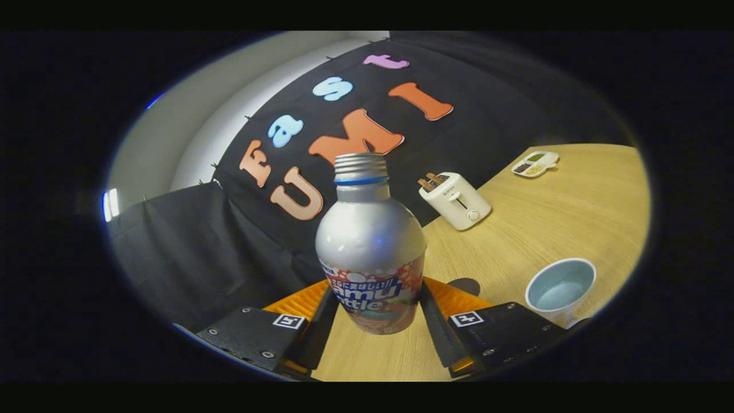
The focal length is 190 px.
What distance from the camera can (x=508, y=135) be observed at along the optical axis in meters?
0.539

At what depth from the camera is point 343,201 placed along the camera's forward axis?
0.097 meters

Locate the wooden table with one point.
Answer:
(550, 218)

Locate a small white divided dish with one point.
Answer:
(535, 163)

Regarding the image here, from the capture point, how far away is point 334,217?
0.314 ft

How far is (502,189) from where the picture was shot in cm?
45.7

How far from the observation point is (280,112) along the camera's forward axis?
75.1 centimetres

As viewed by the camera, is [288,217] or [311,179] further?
[288,217]

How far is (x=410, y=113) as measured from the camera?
613 millimetres

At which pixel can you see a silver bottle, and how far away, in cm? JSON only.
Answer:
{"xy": [370, 241], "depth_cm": 8.6}

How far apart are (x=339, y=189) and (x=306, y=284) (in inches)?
39.93

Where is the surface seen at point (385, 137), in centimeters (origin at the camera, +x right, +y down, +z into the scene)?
(3.1, -36.1, 67.0)

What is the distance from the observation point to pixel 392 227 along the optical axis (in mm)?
90

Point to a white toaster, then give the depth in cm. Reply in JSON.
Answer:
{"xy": [456, 199], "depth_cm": 39.6}

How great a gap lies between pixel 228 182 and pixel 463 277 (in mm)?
1449

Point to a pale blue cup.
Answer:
[560, 289]

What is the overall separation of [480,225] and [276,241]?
1.046m

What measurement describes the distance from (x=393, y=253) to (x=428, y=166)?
655 mm

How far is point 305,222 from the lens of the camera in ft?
2.941

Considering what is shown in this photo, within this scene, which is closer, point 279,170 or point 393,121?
point 393,121

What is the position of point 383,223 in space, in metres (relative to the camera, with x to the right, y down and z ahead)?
(0.003, 0.010, 0.090)

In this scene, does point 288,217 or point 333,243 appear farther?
point 288,217
